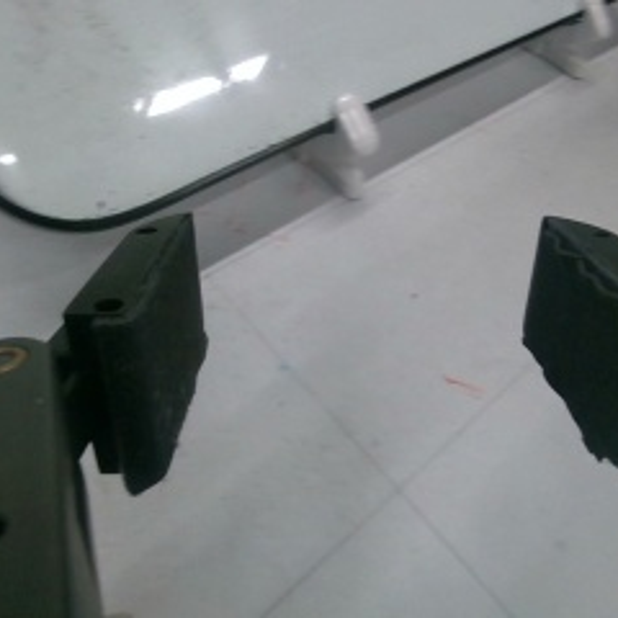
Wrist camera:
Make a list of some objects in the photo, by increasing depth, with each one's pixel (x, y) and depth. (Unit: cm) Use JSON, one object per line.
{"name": "white plastic bracket", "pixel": [338, 155], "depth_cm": 20.9}
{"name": "white plastic bracket", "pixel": [554, 47], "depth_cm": 30.0}

